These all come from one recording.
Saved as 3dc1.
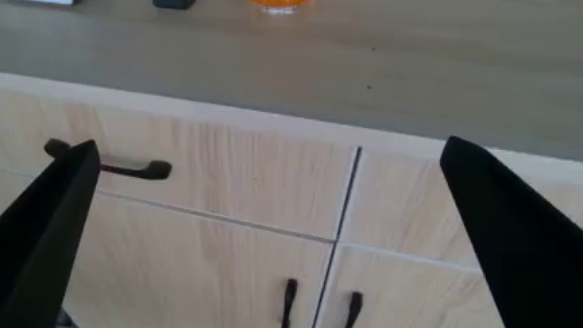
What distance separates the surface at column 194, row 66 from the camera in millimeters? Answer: 373 mm.
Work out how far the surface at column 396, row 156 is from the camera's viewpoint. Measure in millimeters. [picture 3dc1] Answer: 350 mm.
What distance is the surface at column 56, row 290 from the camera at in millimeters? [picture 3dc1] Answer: 86 mm.
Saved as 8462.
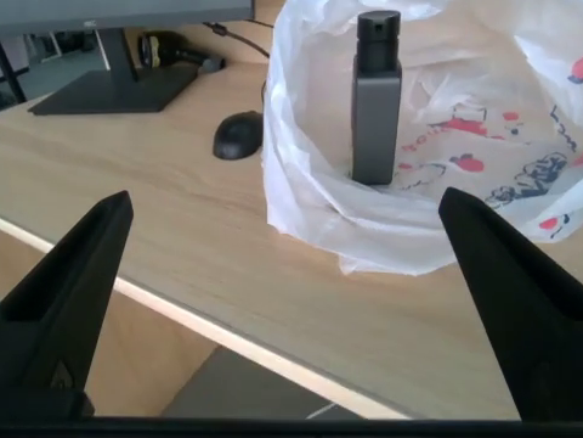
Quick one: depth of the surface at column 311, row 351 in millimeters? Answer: 228 mm.
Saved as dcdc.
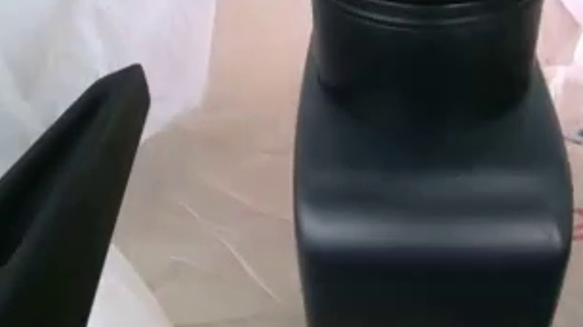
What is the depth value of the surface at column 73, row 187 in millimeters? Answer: 90 mm.
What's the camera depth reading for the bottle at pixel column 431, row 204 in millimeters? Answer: 78 mm.
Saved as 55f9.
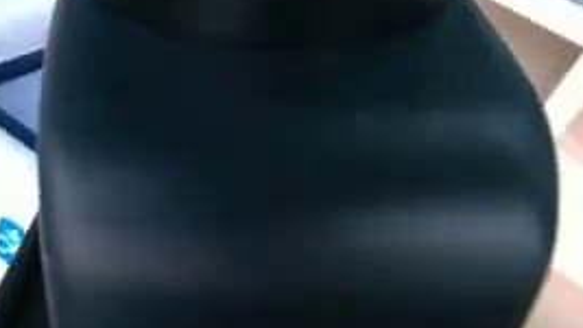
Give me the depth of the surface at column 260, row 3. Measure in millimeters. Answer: 54 mm.
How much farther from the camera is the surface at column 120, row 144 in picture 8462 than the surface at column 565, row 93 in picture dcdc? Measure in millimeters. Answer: 246 mm.
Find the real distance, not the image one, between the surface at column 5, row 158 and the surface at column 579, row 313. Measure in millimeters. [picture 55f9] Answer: 424 mm.
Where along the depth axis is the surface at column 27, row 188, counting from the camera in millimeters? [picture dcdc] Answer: 90 mm.
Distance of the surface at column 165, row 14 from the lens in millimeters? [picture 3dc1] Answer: 428 mm.
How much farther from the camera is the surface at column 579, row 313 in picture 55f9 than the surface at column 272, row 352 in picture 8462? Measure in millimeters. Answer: 305 mm.
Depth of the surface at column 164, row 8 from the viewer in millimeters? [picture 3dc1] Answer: 434 mm.
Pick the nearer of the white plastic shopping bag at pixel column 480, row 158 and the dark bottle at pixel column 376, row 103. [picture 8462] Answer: The dark bottle.
